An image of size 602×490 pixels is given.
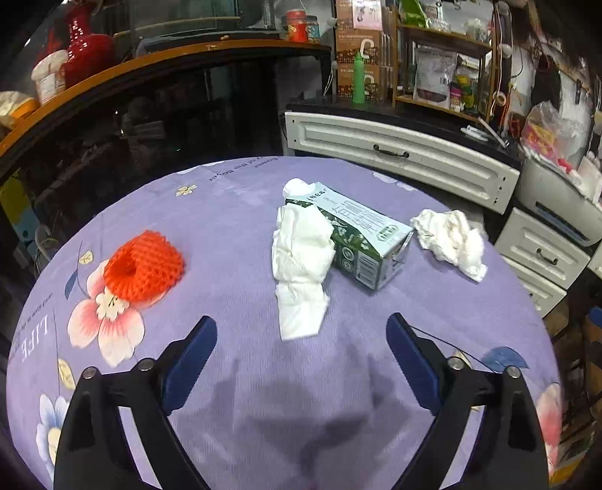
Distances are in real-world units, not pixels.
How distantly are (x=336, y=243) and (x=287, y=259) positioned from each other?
41mm

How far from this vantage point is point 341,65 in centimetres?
69.2

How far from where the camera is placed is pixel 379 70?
633 millimetres

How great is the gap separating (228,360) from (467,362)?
0.604 ft

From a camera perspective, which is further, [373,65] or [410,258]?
[373,65]

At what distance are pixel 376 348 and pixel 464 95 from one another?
91.7 cm

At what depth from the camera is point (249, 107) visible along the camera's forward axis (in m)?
1.146

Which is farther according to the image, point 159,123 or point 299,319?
point 159,123

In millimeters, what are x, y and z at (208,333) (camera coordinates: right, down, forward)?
(-45, 39, 100)

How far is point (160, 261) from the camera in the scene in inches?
7.39

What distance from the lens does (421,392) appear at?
0.219ft

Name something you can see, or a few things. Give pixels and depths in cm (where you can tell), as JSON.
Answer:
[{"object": "red foam net", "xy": [144, 268]}, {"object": "long crumpled white tissue", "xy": [301, 264], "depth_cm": 17.3}, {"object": "purple flowered tablecloth", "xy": [233, 225], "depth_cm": 26.0}, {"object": "green-white carton", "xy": [361, 233], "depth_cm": 16.5}]

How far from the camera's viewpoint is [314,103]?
2.243 feet

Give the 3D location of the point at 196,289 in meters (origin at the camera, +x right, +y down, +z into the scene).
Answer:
(-0.099, 0.034, 0.199)

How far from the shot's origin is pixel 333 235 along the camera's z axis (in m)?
0.181

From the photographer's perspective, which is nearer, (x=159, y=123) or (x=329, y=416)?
(x=329, y=416)

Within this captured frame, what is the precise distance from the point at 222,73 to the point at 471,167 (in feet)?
5.188

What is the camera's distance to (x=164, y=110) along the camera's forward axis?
1.400 meters
